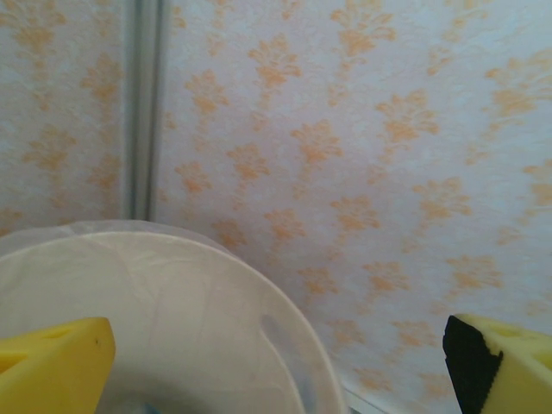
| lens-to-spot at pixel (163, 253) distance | 11.1 in |
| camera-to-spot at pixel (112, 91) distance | 15.3 in |
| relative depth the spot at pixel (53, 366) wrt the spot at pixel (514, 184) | -9.4 in |
